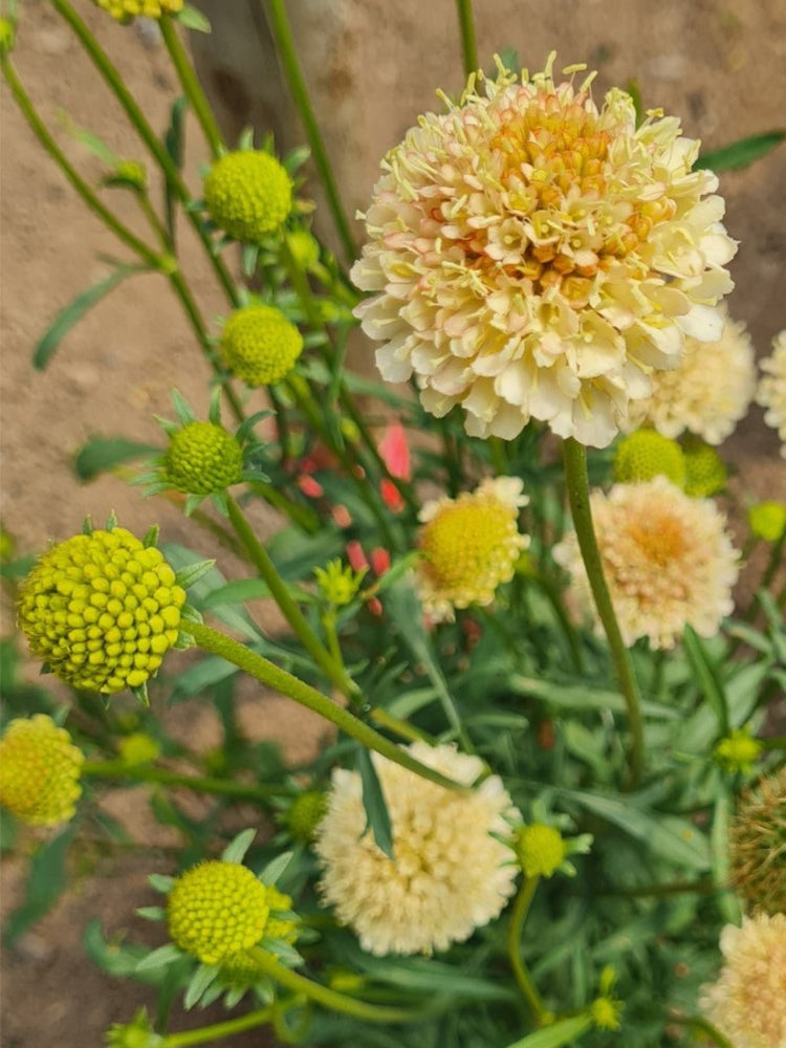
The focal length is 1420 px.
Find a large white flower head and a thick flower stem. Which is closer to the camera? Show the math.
Large white flower head: pixel (541, 257), depth: about 20.2 cm
Thick flower stem: pixel (604, 594), depth: about 22.4 cm
Comparison: 20.2 < 22.4
Closer: large white flower head
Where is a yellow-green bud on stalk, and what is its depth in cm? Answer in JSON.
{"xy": [102, 611], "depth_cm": 19.3}
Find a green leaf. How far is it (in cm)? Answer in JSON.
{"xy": [79, 312], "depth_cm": 32.6}
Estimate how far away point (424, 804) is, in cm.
27.7
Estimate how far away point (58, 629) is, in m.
0.192
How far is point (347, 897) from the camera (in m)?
0.272
